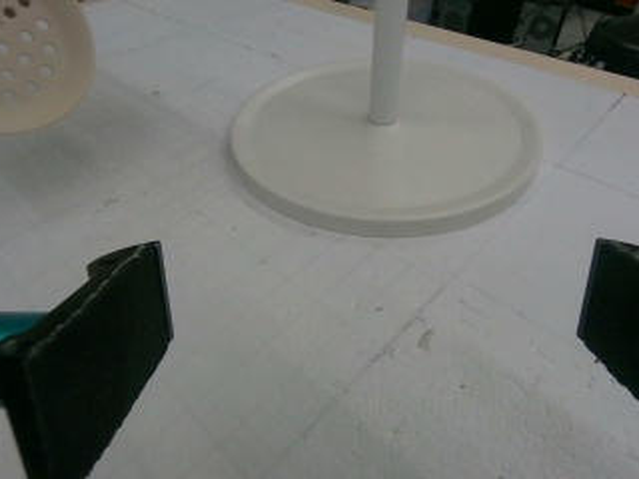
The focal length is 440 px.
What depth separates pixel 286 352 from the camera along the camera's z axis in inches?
7.30

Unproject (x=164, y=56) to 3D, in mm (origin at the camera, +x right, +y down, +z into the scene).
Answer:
(-151, -179, 426)

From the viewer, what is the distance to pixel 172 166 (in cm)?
28.8

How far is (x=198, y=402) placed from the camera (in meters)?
0.171

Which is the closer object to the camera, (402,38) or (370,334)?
(370,334)

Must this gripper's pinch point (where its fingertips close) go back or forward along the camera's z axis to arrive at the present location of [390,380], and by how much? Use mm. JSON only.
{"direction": "forward", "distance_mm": 62}

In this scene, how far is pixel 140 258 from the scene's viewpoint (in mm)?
70

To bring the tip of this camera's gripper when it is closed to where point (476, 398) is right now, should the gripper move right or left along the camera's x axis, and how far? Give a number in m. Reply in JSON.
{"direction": "right", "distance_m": 0.050}

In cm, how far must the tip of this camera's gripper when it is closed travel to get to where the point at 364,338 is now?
8.5

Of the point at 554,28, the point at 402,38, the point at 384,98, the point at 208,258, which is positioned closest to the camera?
the point at 208,258

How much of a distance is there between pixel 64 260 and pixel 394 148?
198 millimetres

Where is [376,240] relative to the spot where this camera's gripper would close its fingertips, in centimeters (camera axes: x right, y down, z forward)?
(1.9, -0.6, 11.8)

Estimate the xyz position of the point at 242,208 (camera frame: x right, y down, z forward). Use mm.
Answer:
(-45, -18, 254)

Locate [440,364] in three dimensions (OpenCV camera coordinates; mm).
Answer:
(50, 52, 178)

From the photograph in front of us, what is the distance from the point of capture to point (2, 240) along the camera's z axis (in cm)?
24.3

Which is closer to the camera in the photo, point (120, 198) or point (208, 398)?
point (208, 398)

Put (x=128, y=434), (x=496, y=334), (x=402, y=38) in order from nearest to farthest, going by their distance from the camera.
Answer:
(x=128, y=434) < (x=496, y=334) < (x=402, y=38)

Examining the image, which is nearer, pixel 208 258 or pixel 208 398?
pixel 208 398

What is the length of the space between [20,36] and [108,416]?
0.257m

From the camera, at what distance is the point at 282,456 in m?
0.155

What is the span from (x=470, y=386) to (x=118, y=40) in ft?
1.584

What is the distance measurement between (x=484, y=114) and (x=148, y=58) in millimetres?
321

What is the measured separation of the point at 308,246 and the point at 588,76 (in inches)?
12.82

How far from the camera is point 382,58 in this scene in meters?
0.264

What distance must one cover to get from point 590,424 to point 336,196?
0.504 ft

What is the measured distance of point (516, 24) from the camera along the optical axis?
5.089 ft

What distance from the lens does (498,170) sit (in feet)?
0.829
